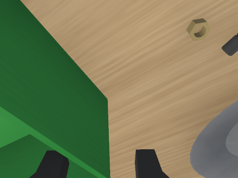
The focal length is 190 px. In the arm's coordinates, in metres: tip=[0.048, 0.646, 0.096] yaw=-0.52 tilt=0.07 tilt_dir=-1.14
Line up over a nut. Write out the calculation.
Nut: at (202, 32)
Where the gripper would land: (101, 76)
Gap right in the image ≈ 0.075 m
Gap up in the image ≈ 0.037 m
Image right, in the arm's axes = (cos(yaw), sin(yaw)) = (cos(-0.52), sin(-0.52)) = (0.868, -0.497)
Image up, in the arm's axes = (-sin(yaw), cos(yaw)) = (0.497, 0.868)
Move = gap right × image right + gap up × image up = 0.075 × (0.868, -0.497) + 0.037 × (0.497, 0.868) = (0.083, -0.005) m
Target = tip + move = (0.048, 0.646) + (0.083, -0.005) = (0.131, 0.641) m
Length of the move = √(0.083² + (-0.005)²) = 0.083 m
Lined up to begin with (within 0.02 m)? 0.083 ≥ 0.02, so no
